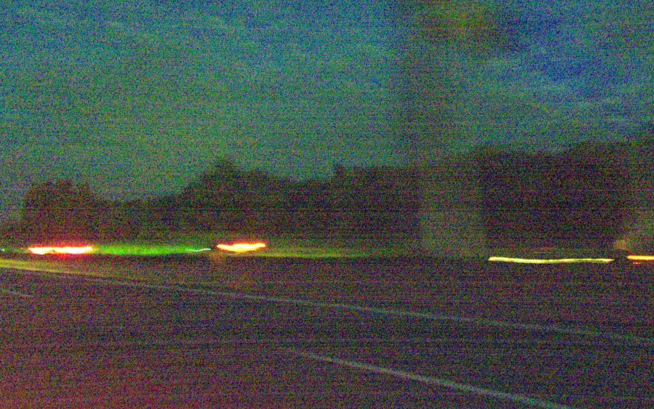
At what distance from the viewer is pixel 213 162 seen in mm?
65346

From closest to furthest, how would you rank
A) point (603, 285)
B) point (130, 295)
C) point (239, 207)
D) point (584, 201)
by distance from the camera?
point (603, 285), point (130, 295), point (584, 201), point (239, 207)

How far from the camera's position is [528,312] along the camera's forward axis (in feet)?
29.5

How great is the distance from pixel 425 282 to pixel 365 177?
35850 millimetres

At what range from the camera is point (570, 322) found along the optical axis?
319 inches

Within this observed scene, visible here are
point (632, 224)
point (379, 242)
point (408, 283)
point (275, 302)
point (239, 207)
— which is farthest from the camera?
point (239, 207)

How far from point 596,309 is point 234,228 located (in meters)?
56.0

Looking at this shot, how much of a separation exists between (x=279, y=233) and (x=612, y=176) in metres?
34.7

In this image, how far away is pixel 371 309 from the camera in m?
10.3

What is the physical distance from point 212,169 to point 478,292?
190 ft

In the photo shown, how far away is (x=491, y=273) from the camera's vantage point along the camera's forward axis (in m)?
9.80

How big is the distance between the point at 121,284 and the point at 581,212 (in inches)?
1073

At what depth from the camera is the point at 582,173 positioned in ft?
106

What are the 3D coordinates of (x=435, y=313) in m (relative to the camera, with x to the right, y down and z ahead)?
(2.15, 2.09, 9.47)

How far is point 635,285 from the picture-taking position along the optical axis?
25.8 ft

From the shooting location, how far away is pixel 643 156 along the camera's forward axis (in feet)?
88.1

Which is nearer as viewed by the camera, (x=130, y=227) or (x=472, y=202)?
(x=472, y=202)

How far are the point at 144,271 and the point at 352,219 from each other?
86.5 feet

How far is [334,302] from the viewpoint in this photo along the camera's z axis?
11.7m

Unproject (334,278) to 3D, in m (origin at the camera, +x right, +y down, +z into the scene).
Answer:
(0.22, 1.92, 13.00)

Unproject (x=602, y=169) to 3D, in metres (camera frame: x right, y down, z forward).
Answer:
(17.57, -2.18, 30.29)

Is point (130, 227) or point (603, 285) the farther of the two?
point (130, 227)
